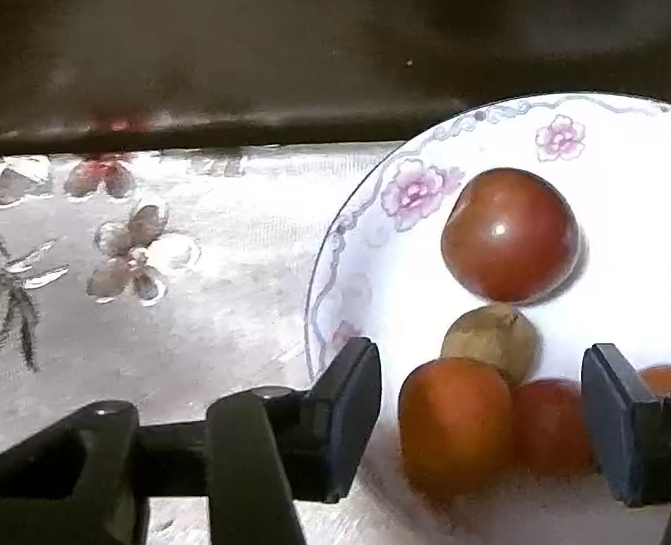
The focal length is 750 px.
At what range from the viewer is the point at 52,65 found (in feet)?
0.87

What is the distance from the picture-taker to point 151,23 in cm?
25.0

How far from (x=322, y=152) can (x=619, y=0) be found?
12.5 centimetres

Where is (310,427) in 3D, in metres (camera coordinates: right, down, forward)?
(-0.004, 0.024, 0.113)

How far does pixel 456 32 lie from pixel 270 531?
0.694ft

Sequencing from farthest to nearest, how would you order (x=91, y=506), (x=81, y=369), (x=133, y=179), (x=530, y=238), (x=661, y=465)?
1. (x=133, y=179)
2. (x=81, y=369)
3. (x=530, y=238)
4. (x=661, y=465)
5. (x=91, y=506)

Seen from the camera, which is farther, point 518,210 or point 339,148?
point 339,148

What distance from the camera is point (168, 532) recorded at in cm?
20.7

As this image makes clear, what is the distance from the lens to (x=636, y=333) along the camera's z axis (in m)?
0.22

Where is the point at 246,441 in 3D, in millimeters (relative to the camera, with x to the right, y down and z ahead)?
(-12, 22, 96)

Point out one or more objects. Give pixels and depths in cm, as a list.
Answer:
- floral cloth (75, 272): 26.5 cm
- brown round fruit (489, 337): 20.3 cm
- redder fruit (551, 426): 18.3 cm
- dark red apple (508, 234): 21.2 cm

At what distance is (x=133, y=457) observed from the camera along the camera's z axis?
93 mm

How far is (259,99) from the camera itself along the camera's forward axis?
10.89 inches

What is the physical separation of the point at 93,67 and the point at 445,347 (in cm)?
16.7

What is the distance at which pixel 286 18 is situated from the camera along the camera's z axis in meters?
0.25

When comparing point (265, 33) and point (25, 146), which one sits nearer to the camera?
point (265, 33)

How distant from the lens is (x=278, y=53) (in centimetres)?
26.0

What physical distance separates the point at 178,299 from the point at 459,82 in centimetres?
12.8
